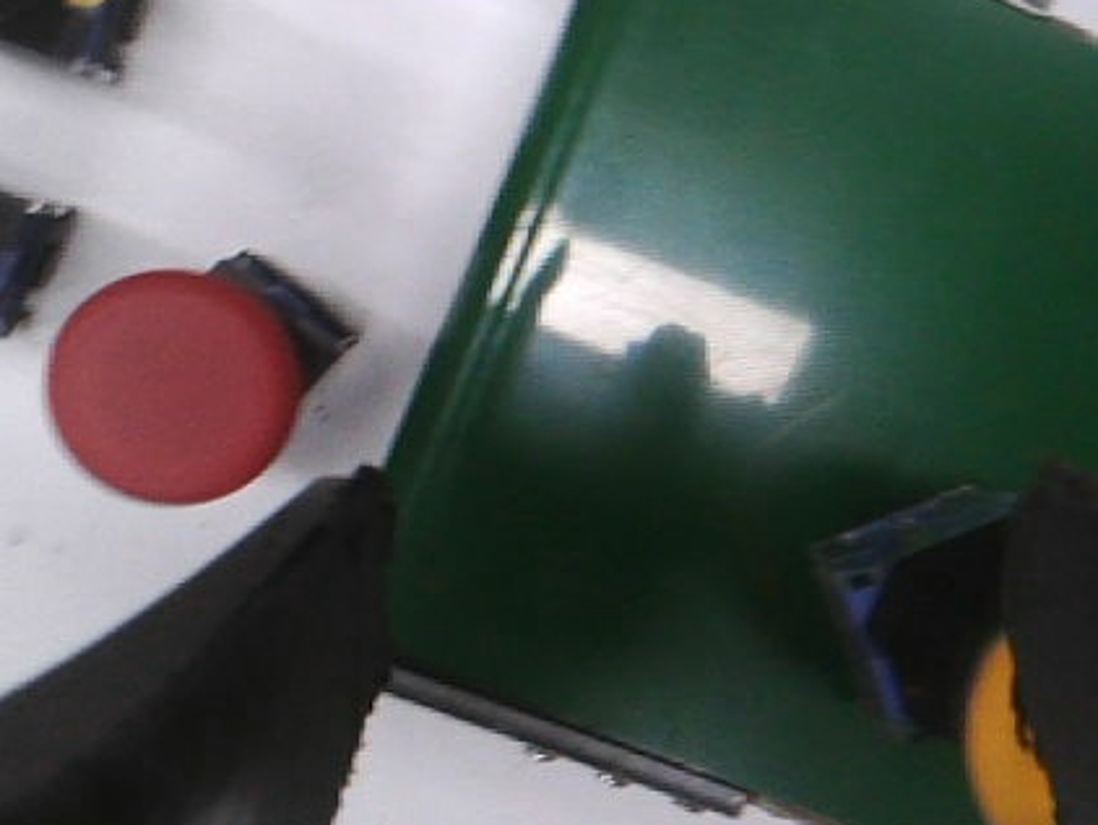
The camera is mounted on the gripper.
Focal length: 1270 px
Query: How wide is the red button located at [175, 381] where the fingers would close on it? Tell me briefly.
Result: 38 mm, roughly.
